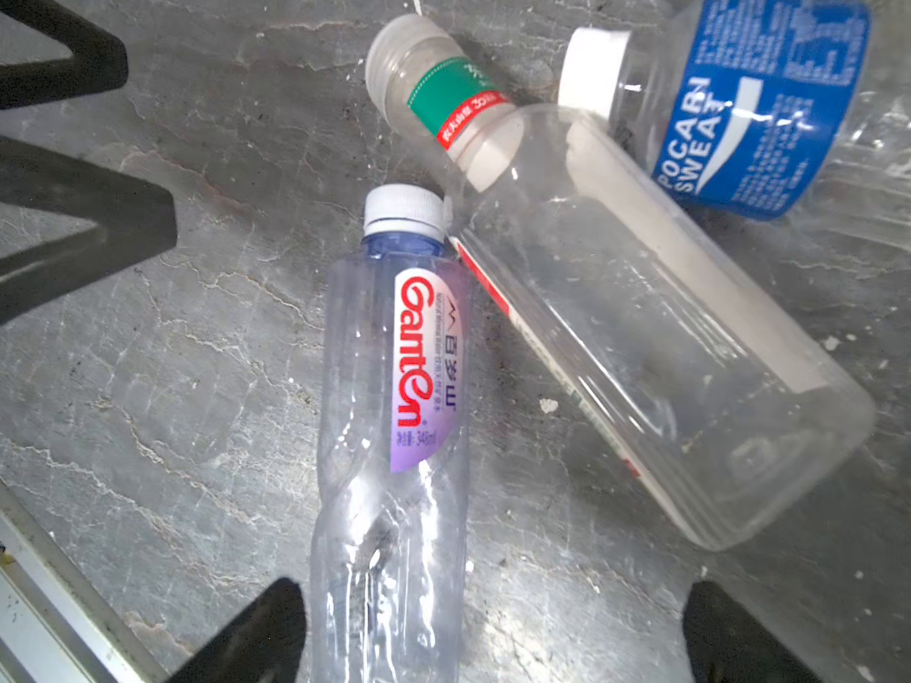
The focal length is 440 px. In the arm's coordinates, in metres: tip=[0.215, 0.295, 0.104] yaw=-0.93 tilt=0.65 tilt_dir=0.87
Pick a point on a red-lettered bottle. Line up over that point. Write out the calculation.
Red-lettered bottle: at (728, 410)
Where the gripper would land: (531, 511)
Error right in the image ~ 0.058 m
Error up in the image ~ 0.036 m
Image right, in the arm's axes = (cos(yaw), sin(yaw)) = (cos(-0.93), sin(-0.93)) = (0.598, -0.802)
Image up, in the arm's axes = (-sin(yaw), cos(yaw)) = (0.802, 0.598)
Move = error right * image right + error up * image up = 0.058 * (0.598, -0.802) + 0.036 * (0.802, 0.598) = (0.064, -0.025) m
Goal = tip + move = (0.215, 0.295) + (0.064, -0.025) = (0.279, 0.270) m
Length of the move = sqrt(0.064**2 + (-0.025)**2) = 0.069 m
Already lined up (within 0.02 m)? 0.069 >= 0.02, so no
